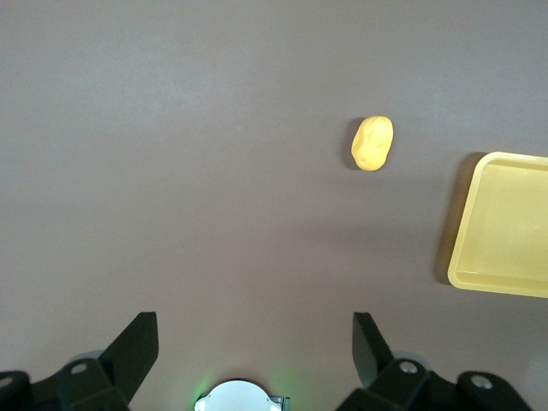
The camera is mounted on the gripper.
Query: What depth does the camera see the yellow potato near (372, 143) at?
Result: Close to 55 centimeters.
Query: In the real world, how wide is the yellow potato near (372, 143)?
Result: Somewhere near 6 centimeters.
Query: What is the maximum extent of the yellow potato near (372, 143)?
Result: I'd put the yellow potato near (372, 143) at 9 centimeters.
